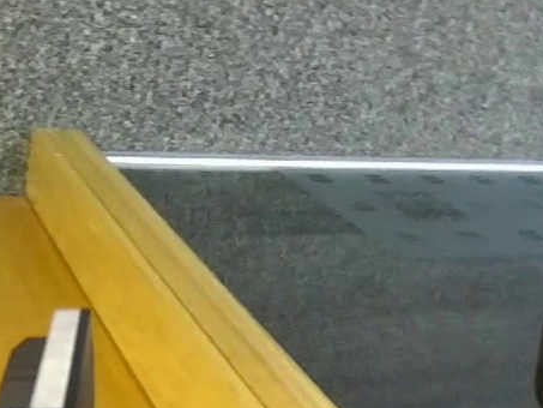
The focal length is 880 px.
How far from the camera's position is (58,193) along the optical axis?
122.8 cm

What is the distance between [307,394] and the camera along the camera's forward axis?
29.29 inches

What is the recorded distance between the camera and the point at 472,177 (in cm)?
179.9

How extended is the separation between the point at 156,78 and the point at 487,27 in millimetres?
652

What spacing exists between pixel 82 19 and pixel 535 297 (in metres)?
0.79

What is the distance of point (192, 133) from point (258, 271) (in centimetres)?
36.9

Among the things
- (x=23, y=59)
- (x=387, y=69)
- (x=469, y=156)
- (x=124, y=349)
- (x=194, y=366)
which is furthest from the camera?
(x=469, y=156)

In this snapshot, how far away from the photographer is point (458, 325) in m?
1.20

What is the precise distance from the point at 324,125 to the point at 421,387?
0.69 meters

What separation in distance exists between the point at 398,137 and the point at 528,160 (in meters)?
0.34

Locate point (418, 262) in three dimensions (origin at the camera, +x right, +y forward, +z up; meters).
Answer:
(0.219, 1.355, -0.089)

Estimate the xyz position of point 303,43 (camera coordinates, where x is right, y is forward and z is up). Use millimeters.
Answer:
(51, 1517, 271)

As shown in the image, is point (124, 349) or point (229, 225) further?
point (229, 225)

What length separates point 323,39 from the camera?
1531 millimetres

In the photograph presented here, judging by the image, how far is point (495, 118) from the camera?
5.886ft

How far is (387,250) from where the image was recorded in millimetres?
1366

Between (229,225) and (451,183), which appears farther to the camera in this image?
(451,183)

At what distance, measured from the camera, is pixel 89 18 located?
1318 mm

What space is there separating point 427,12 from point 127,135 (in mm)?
585

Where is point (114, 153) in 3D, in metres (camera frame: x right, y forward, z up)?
(-0.261, 1.428, 0.084)

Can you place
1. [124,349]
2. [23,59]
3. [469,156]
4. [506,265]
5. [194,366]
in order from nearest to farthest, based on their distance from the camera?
[194,366], [124,349], [23,59], [506,265], [469,156]

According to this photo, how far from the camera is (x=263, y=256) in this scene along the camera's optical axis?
1.25m

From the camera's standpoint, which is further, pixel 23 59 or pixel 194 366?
pixel 23 59
